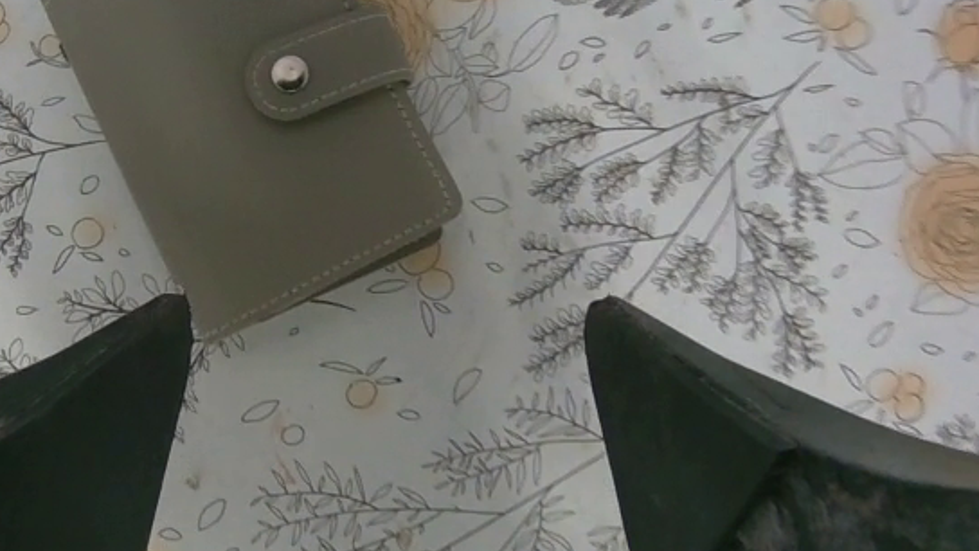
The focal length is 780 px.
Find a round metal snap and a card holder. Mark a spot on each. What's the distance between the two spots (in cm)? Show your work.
Round metal snap: pixel (290, 71), depth ≈ 20.0 cm
Card holder: pixel (242, 74), depth ≈ 20.3 cm
Difference in the image plane ≈ 1.3 cm
Depth difference = 20.3 − 20.0 = 0.3 cm
Distance = √(difference in the image plane² + depth difference²) = √(1.3² + 0.3²) = 1.3 cm
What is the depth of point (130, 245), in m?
0.220
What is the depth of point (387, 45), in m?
0.204
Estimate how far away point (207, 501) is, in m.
0.217
